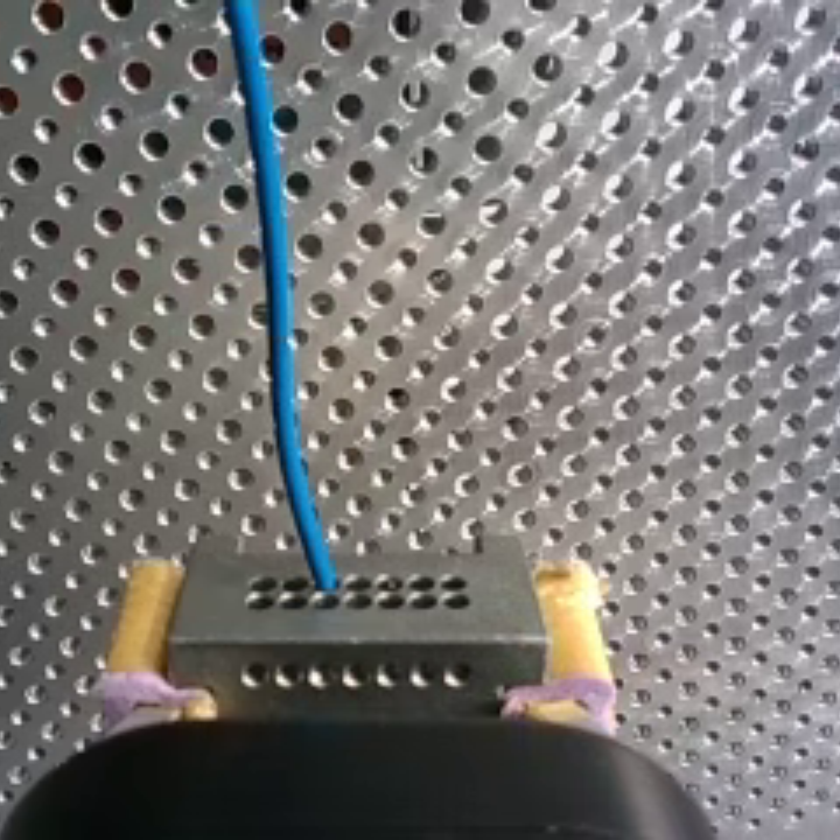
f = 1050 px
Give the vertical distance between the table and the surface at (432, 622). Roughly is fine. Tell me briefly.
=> Measured up from the table, the surface at (432, 622) is at 24 cm.
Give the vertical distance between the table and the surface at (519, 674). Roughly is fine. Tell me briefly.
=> Relative to the table, the height of the surface at (519, 674) is 24 cm.
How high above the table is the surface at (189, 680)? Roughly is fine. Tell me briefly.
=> Measured up from the table, the surface at (189, 680) is at 24 cm.
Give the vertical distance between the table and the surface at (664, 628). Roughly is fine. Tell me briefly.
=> The surface at (664, 628) is 0 cm above the table.
